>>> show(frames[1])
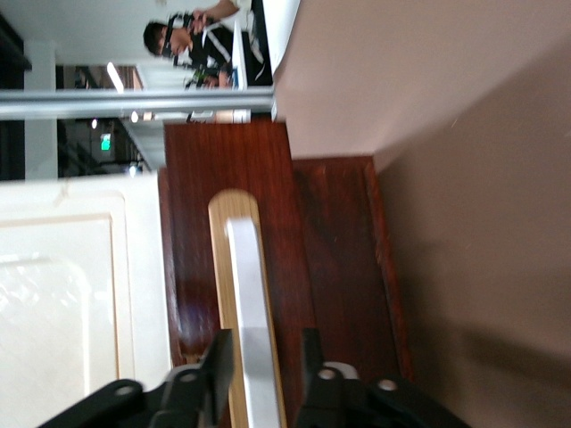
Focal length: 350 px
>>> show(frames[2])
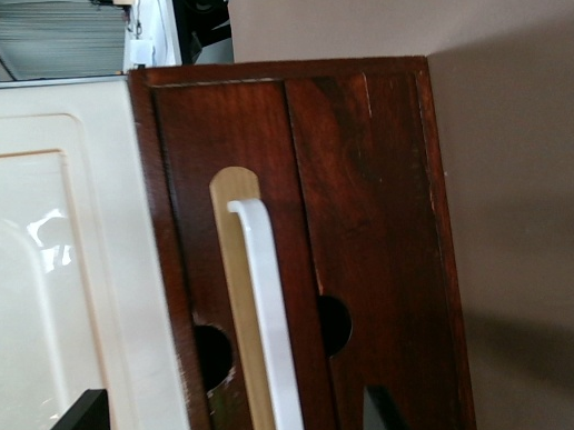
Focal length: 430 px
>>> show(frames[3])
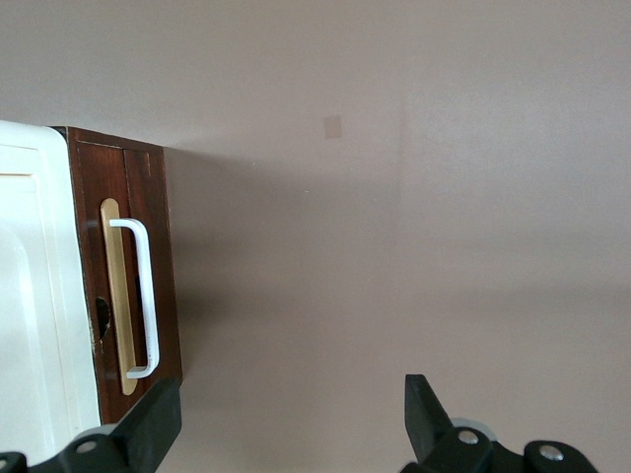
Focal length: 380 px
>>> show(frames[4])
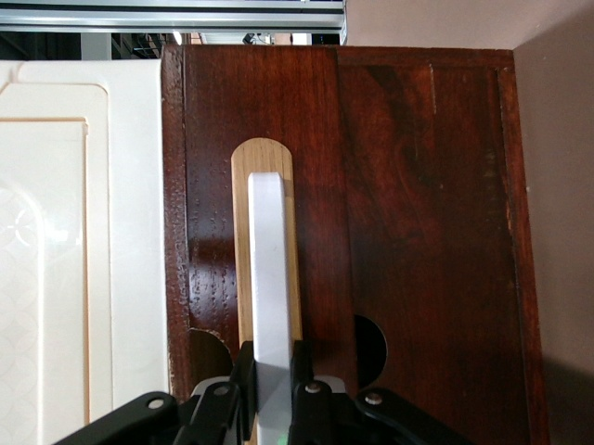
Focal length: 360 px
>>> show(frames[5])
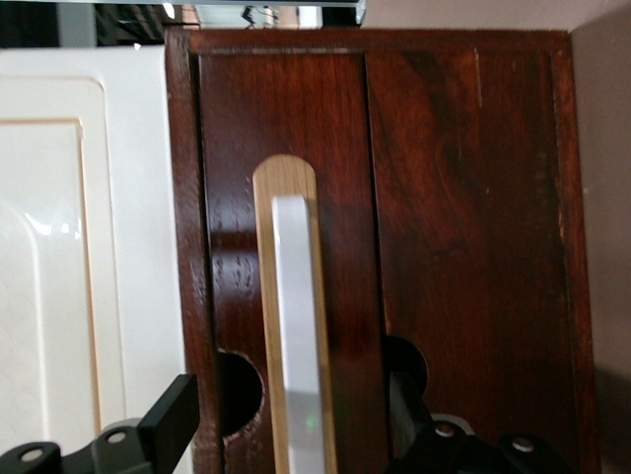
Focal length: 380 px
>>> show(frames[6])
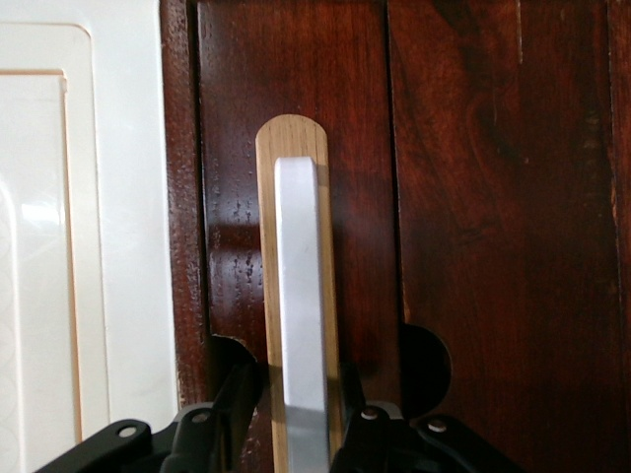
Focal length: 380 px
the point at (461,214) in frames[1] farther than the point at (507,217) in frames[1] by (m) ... 0.04
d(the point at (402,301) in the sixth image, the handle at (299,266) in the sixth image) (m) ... 0.06
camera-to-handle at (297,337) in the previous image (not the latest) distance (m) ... 0.15
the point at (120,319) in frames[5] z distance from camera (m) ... 0.18
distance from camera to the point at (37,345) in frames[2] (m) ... 0.22
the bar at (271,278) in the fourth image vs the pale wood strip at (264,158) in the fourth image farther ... pale wood strip
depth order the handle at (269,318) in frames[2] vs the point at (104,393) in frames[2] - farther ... handle at (269,318) in frames[2]
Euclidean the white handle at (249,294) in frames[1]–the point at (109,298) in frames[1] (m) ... 0.17
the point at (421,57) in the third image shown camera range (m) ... 0.50
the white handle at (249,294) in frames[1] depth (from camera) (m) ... 0.17
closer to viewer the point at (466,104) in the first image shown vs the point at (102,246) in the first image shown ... point at (466,104) in the first image shown
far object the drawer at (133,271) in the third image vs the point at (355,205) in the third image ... point at (355,205) in the third image
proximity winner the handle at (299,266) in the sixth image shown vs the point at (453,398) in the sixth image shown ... handle at (299,266) in the sixth image shown
